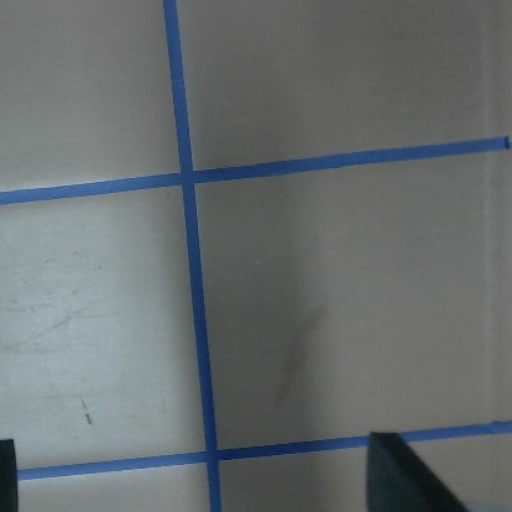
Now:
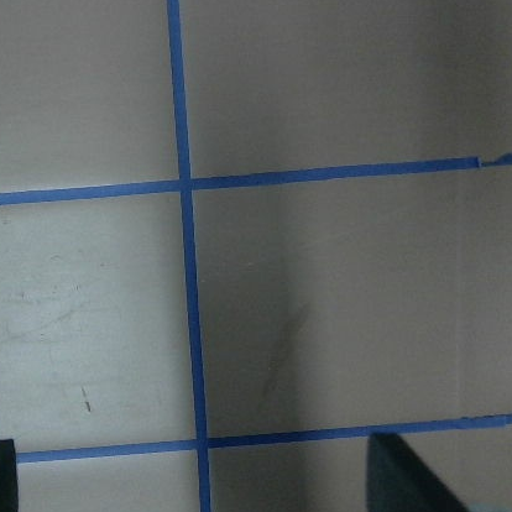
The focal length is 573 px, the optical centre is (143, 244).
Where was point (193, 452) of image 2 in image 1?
[202, 465]
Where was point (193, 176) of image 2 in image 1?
[195, 168]
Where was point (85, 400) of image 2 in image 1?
[85, 412]
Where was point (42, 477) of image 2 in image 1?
[41, 496]
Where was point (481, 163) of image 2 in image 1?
[511, 144]
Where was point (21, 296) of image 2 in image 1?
[13, 303]
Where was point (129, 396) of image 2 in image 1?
[132, 407]
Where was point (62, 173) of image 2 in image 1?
[52, 170]
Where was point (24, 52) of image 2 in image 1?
[7, 39]
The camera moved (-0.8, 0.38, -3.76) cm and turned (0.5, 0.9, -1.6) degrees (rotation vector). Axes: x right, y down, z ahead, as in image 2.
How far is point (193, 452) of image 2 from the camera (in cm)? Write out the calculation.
Match in image 1: (202, 465)
Lens distortion: small
Without the rotation = (202, 465) rotated by (-0.5, -0.9, 1.6) degrees = (187, 472)
Shift in y = 472 - 452 = 20 px
Pixels from centre = 472 - 244 = 228 px
Depth = (focal length · move down - pixels from centre · move ahead) / shift = (573 · 0.38 - 228 · (-3.76)) / 20 = (217.74 - (-857.28)) / 20 = 1075.02 / 20 = 53.8 cm
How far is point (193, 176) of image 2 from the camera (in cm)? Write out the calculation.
Match in image 1: (195, 168)
Lens distortion: small
Without the rotation = (195, 168) rotated by (-0.5, -0.9, 1.6) degrees = (188, 175)
Shift in x = 188 - 193 = -5 px, too small to triangulate
Depth ≈ 49.3 cm
